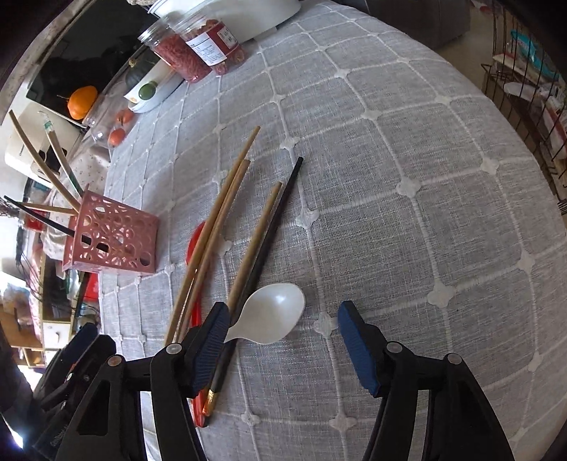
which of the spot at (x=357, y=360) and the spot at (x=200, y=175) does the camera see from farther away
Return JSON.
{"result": "spot at (x=200, y=175)"}
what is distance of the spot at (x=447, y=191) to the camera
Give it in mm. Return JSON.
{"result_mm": 107}
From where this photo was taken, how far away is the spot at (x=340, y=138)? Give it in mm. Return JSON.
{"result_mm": 146}
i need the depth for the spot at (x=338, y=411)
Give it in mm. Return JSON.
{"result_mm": 108}
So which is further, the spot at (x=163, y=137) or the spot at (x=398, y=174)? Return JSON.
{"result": "spot at (x=163, y=137)"}
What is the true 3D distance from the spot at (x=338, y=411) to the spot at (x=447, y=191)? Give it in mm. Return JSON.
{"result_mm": 156}
